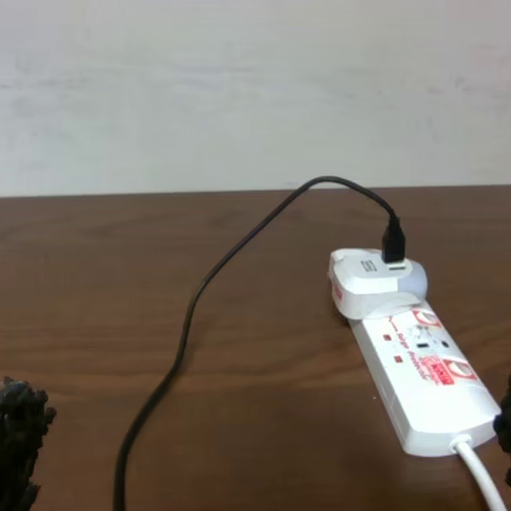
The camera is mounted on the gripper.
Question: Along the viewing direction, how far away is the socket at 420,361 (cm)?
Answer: 31.0

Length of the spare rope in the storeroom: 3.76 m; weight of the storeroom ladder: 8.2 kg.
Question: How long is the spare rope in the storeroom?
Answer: The spare rope in the storeroom is 3.76 m long.

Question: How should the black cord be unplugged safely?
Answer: Grip the plug, not the cord.

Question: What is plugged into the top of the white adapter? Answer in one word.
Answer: Cable

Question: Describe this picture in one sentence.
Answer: A white power strip with a white adapter plugged into it lies on a brown wood-grain surface, and a black cable curves away from the adapter.

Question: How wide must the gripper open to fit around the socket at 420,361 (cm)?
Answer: 6.2

